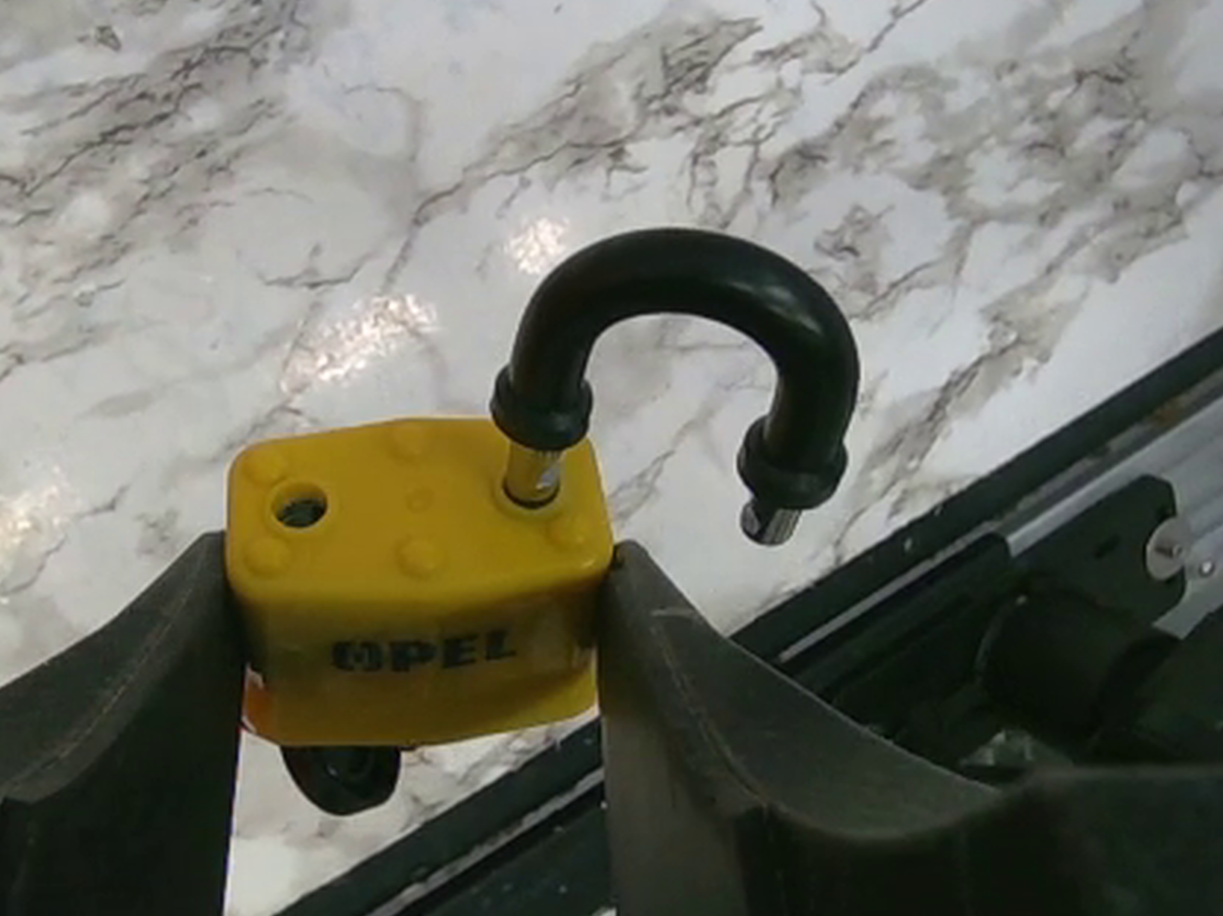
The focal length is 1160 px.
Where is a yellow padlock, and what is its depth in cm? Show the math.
Location: (416, 608)
Edges: (231, 581), (599, 581)
Span in the image = 599 − 231 = 368 px
Physical span ≈ 4.1 cm
Depth = focal length × physical span ÷ span in the image = 1160 × 4.1 ÷ 368 = 12.9 cm
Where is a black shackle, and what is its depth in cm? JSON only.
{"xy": [717, 278], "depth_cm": 10.3}
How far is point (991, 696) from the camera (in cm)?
47.8
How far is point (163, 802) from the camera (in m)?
0.098
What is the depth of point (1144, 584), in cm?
52.5
